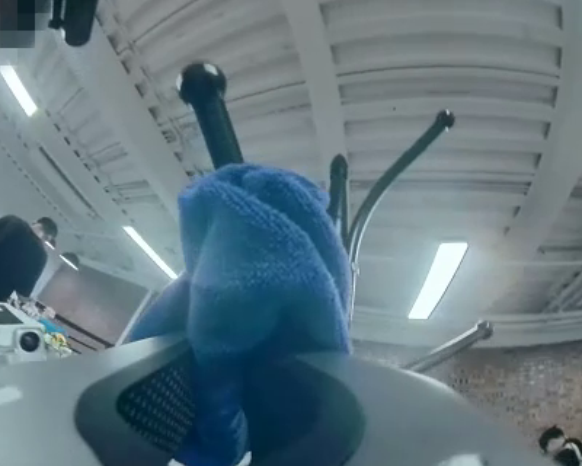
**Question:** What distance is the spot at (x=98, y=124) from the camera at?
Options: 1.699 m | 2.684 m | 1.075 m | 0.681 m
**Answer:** 1.699 m

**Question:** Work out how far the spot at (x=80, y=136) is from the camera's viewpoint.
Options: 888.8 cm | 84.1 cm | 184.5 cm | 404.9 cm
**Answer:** 184.5 cm

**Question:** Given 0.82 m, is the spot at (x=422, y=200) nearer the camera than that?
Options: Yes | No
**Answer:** No

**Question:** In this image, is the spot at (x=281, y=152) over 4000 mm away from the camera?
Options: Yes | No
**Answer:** No

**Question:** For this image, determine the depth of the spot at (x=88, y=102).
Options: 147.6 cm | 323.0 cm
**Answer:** 147.6 cm

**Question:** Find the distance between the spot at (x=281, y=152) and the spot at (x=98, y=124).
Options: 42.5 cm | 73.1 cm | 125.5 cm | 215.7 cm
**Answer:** 215.7 cm

